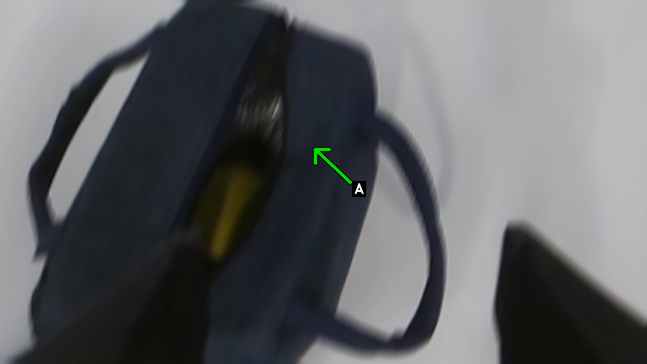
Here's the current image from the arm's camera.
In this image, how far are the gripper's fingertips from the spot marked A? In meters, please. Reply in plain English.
Straight-line range from the fingertips to the spot marked A: 0.203 m.
